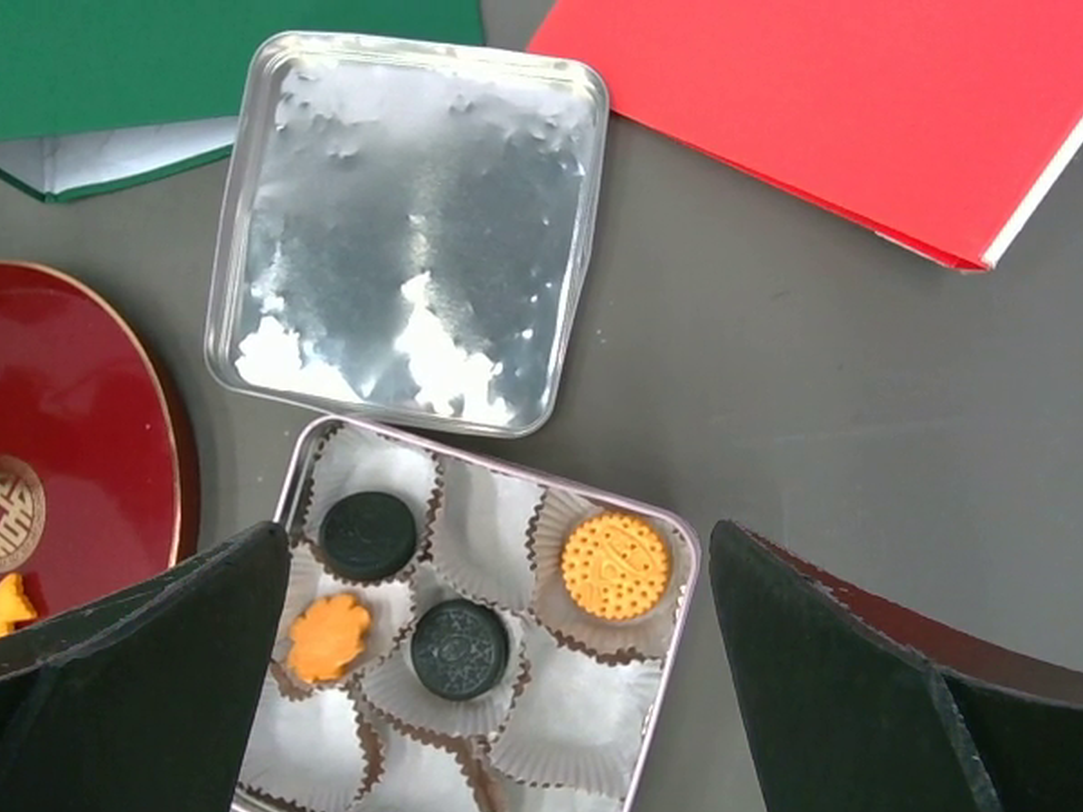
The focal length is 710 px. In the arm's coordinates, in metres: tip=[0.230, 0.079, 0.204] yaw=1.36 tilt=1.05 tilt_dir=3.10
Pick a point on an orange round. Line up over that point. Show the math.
Orange round: pixel (613, 561)
Where the gripper would land: (611, 544)
Gap right in the image ≈ 0.001 m
Gap up in the image ≈ -0.007 m
Image right, in the arm's axes = (cos(yaw), sin(yaw)) = (cos(1.36), sin(1.36)) = (0.209, 0.978)
Image up, in the arm's axes = (-sin(yaw), cos(yaw)) = (-0.978, 0.209)
Move = gap right · image right + gap up · image up = 0.001 · (0.209, 0.978) + (-0.007) · (-0.978, 0.209) = (0.007, 0.000) m
Goal = tip + move = (0.230, 0.079) + (0.007, 0.000) = (0.237, 0.079) m
Distance to move = √(0.007² + 0.000²) = 0.007 m
Lined up to begin with (within 0.02 m)? 0.007 < 0.02, so yes
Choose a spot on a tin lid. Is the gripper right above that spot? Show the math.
Tin lid: pixel (409, 208)
Where the gripper would land: (611, 544)
Gap right in the image ≈ -0.096 m
Gap up in the image ≈ 0.167 m
Image right, in the arm's axes = (cos(yaw), sin(yaw)) = (cos(1.36), sin(1.36)) = (0.209, 0.978)
Image up, in the arm's axes = (-sin(yaw), cos(yaw)) = (-0.978, 0.209)
Move = gap right · image right + gap up · image up = -0.096 · (0.209, 0.978) + 0.167 · (-0.978, 0.209) = (-0.183, -0.059) m
Goal = tip + move = (0.230, 0.079) + (-0.183, -0.059) = (0.047, 0.020) m
Distance to move = √((-0.183)² + (-0.059)²) = 0.192 m
Lined up (within 0.02 m)? 0.192 ≥ 0.02, so no
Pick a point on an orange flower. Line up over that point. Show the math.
Orange flower: pixel (328, 632)
Where the gripper would land: (611, 544)
Gap right in the image ≈ -0.134 m
Gap up in the image ≈ -0.041 m
Image right, in the arm's axes = (cos(yaw), sin(yaw)) = (cos(1.36), sin(1.36)) = (0.209, 0.978)
Image up, in the arm's axes = (-sin(yaw), cos(yaw)) = (-0.978, 0.209)
Move = gap right · image right + gap up · image up = -0.134 · (0.209, 0.978) + (-0.041) · (-0.978, 0.209) = (0.012, -0.140) m
Goal = tip + move = (0.230, 0.079) + (0.012, -0.140) = (0.242, -0.061) m
Distance to move = √(0.012² + (-0.140)²) = 0.141 m
Lined up to begin with (within 0.02 m)? 0.141 ≥ 0.02, so no
